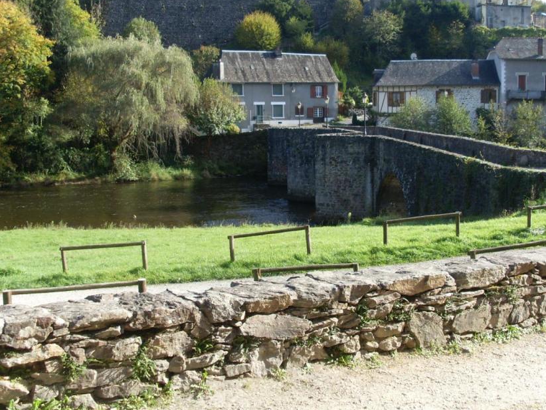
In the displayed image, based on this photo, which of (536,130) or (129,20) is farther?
(129,20)

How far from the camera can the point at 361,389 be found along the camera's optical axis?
6443 mm

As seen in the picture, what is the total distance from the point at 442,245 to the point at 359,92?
47493 millimetres

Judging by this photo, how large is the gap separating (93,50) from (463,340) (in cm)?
3882

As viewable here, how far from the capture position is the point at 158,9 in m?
69.9

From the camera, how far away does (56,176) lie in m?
43.7

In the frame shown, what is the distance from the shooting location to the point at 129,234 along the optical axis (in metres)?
19.9

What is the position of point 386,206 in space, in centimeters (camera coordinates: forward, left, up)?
(2957, -455, -8)

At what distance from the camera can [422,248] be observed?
505 inches

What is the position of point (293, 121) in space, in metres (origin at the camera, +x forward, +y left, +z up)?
(56.44, -1.54, 6.32)

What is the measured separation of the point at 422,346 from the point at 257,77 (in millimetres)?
47985

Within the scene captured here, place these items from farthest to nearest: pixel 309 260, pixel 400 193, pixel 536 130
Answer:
pixel 536 130 > pixel 400 193 > pixel 309 260

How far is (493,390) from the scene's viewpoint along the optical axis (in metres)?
6.45

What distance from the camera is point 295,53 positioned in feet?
193

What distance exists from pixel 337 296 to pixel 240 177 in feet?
132

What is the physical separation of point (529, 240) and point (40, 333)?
8.61 m

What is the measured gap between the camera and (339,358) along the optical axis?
6862mm

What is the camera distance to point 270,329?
6.54 m

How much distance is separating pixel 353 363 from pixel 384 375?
32cm

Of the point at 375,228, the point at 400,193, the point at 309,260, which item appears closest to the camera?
the point at 309,260

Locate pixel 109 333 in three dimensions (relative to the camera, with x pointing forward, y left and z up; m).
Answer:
(5.97, 1.29, -1.02)

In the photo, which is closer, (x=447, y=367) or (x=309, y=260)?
(x=447, y=367)

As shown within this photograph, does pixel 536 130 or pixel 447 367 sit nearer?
pixel 447 367
